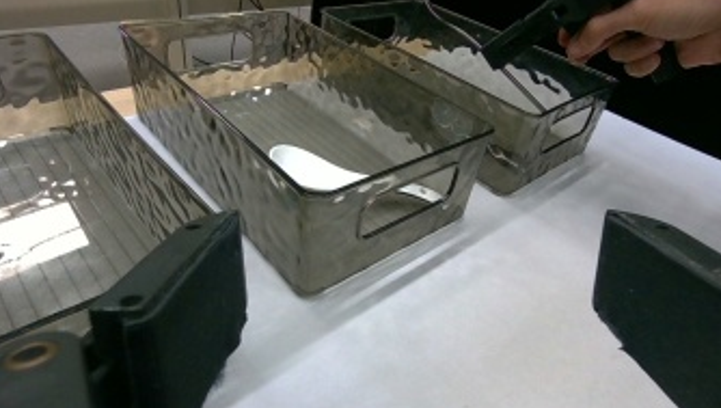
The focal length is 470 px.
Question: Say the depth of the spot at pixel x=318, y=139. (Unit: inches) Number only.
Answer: 16.6

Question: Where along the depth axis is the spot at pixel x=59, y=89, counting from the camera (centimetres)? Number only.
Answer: 35.9

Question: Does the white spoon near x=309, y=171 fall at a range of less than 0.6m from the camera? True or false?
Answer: true

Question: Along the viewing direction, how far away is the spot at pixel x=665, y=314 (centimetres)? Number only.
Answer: 7.6

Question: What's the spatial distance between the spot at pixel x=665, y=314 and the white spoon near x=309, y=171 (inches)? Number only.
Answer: 11.3

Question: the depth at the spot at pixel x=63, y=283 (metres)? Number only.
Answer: 0.260

